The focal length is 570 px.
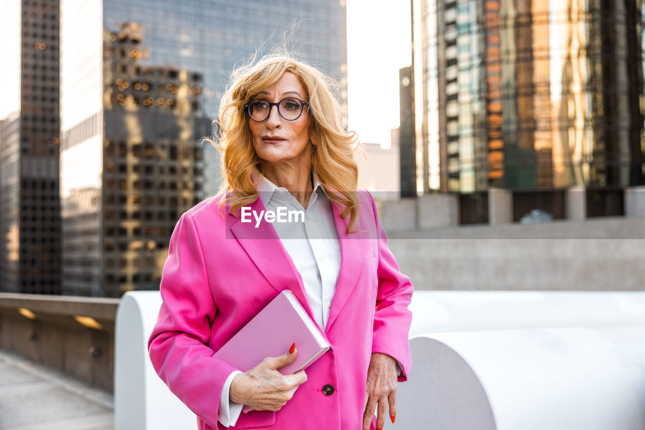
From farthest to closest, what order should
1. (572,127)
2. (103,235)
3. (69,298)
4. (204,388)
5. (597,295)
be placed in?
(103,235) > (572,127) > (69,298) > (597,295) > (204,388)

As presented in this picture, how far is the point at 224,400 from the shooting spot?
152 centimetres

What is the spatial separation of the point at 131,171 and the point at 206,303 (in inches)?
3203

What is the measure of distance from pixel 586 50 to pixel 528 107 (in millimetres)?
3897

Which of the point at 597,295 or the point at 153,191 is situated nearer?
the point at 597,295

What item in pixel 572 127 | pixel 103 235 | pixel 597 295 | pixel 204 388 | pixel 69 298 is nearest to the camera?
pixel 204 388

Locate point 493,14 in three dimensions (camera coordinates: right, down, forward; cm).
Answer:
(927, -1088, 3109)

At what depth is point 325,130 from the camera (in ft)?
5.98

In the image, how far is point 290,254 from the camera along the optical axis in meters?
1.76

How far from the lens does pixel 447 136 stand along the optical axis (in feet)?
108

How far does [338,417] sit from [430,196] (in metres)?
32.3

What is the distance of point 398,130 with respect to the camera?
138 feet

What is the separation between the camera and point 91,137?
261 feet

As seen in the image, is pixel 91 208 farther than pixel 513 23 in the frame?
Yes

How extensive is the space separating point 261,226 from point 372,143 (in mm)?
1241

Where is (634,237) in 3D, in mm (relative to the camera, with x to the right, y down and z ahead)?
(8051, 578, 14805)

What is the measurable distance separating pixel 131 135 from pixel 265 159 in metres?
81.4

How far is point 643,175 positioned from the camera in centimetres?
2995

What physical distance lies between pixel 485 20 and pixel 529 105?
5.33 m

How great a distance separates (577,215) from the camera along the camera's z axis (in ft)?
99.6

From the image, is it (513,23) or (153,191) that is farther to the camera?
(153,191)

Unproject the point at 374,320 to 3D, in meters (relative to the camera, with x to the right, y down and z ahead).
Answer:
(0.17, 0.34, 1.86)

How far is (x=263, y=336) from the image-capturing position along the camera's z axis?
1600 mm
